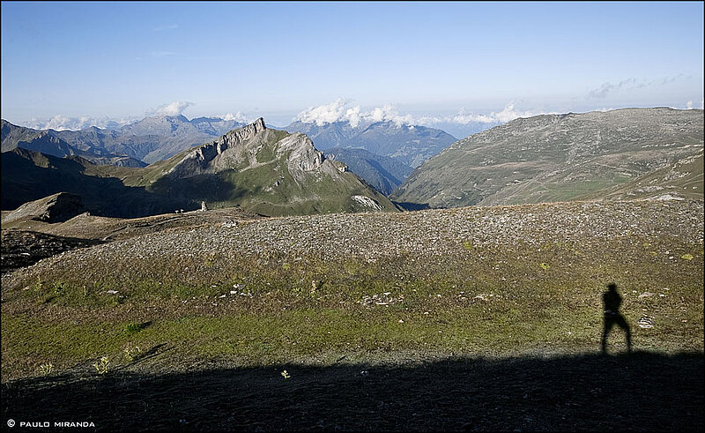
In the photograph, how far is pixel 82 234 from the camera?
5294 cm

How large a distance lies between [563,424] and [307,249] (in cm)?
2239

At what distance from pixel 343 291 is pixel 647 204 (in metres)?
29.8

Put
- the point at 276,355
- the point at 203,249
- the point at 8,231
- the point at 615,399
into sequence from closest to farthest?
the point at 615,399, the point at 276,355, the point at 203,249, the point at 8,231

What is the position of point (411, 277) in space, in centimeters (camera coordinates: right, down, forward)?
(398, 407, 2509)

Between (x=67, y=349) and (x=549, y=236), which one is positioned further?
(x=549, y=236)

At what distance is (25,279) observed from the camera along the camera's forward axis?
28.2 m

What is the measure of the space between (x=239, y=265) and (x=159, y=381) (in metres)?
14.0

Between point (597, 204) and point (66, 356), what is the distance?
1641 inches

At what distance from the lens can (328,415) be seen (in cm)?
1027

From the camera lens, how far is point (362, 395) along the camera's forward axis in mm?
12023

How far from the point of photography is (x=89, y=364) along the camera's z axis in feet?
55.2

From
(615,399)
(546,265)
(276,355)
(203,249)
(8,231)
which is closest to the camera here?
(615,399)

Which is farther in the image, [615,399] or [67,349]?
[67,349]

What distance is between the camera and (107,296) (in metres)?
25.0

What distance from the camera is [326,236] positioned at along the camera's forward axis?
107 feet

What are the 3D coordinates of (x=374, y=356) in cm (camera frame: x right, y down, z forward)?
(92, 599, 1605)

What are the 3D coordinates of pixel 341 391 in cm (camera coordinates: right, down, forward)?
(-36, 577, 1241)

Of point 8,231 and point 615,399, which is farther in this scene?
point 8,231

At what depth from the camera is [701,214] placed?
1195 inches

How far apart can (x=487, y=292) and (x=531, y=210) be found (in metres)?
16.8

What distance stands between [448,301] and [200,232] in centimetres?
2492

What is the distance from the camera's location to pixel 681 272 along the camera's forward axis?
2230cm
